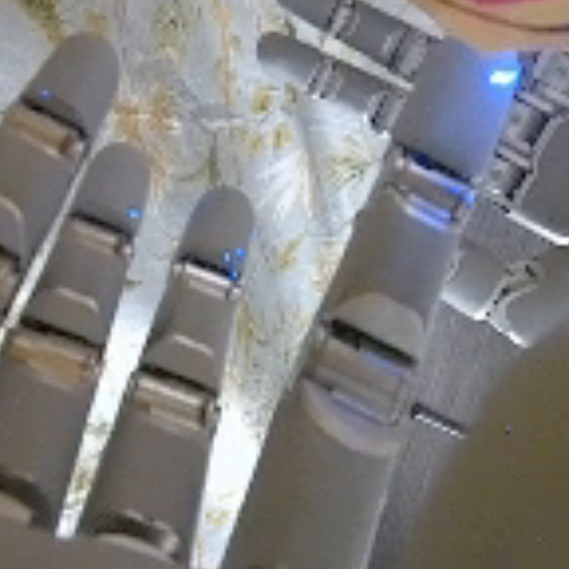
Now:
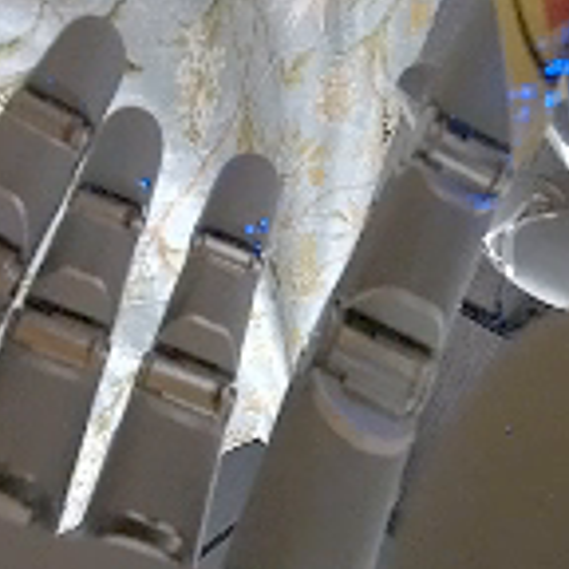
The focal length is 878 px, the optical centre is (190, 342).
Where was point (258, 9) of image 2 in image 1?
[247, 210]
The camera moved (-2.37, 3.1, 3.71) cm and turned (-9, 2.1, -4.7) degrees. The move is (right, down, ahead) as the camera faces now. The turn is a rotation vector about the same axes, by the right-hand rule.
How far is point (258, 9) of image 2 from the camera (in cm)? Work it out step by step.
Match in image 1: (247, 210)
Lens distortion: small, but non-square pixels can throw off triangulation
Depth by eye ≈ 82.3 cm
